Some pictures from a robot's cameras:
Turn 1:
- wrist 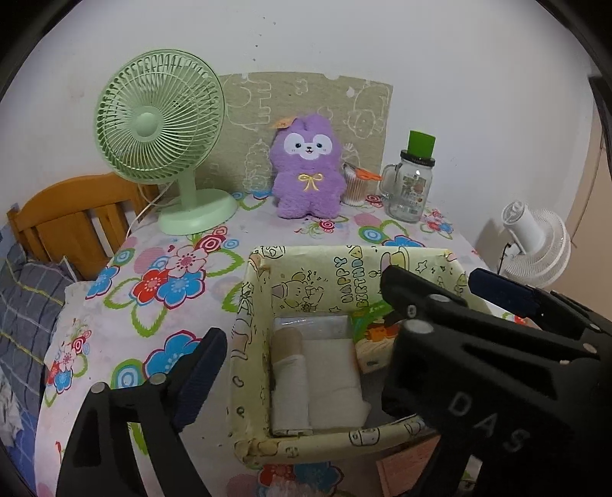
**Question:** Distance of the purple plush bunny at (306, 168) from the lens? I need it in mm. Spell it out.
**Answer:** three hundred ninety-four millimetres

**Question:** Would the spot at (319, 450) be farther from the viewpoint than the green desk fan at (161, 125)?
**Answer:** nope

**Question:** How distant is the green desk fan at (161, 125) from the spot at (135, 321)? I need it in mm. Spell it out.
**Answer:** two hundred fifty-eight millimetres

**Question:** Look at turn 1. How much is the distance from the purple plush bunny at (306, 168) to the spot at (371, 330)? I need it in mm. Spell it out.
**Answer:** three hundred twelve millimetres

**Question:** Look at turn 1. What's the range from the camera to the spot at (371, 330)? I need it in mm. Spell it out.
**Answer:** one hundred ninety-three millimetres

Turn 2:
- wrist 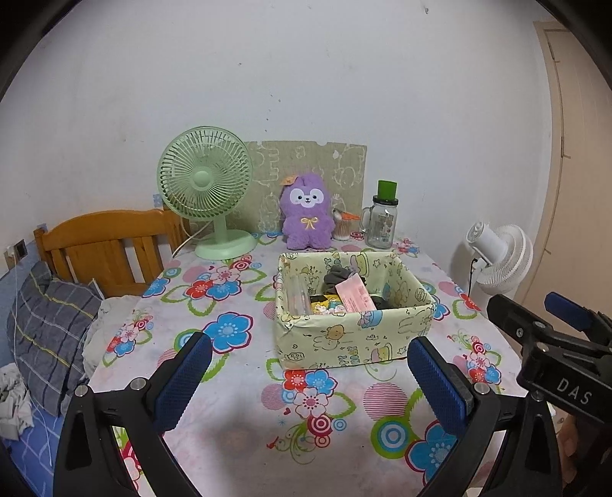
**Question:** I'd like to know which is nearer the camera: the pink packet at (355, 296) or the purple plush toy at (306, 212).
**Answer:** the pink packet

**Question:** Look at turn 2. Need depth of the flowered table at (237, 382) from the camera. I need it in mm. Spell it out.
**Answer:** two hundred sixty-six millimetres

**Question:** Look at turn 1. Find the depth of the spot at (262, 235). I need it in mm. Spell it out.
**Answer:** three hundred eighty-eight millimetres

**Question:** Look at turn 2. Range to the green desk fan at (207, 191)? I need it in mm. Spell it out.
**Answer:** four hundred forty millimetres

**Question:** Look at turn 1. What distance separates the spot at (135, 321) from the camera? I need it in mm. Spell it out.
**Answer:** two hundred thirty-four millimetres

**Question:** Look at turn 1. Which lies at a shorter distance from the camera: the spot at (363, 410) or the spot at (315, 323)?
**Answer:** the spot at (363, 410)

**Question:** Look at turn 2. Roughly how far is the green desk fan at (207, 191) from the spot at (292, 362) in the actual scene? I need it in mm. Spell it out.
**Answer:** three hundred seventy-four millimetres

